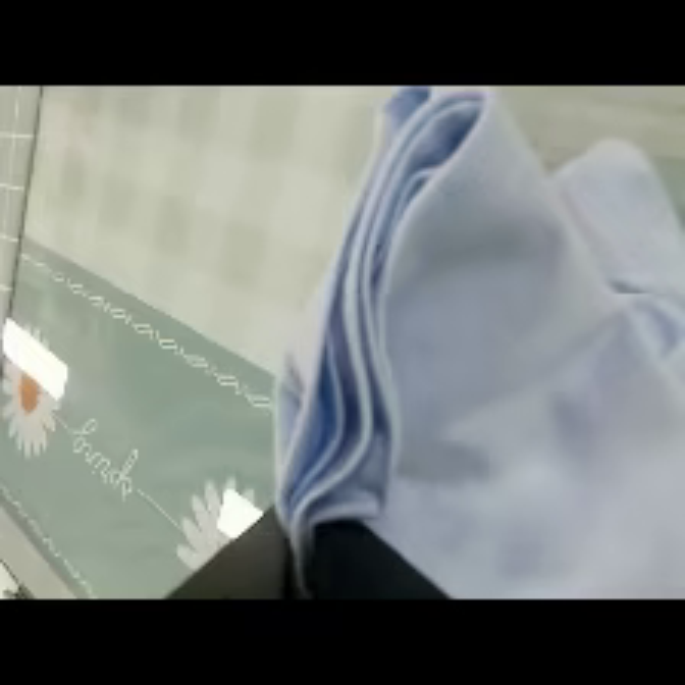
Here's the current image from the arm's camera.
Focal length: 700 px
### what depth is the spot at [295, 136] at
I need it in inches.
15.8

### What's the distance from my viewpoint to the spot at [319, 136]? I need it in inches.
15.2

### Find the depth of the spot at [111, 133]. I need it in inches.
21.6

### The spot at [561, 142] is how far from the camera? I need it in inches.
11.3

### Tell me the distance from the viewpoint to the spot at [53, 304]. I need it in inches.
25.0

### Camera distance of the spot at [53, 402]? I need it in inches.
25.4

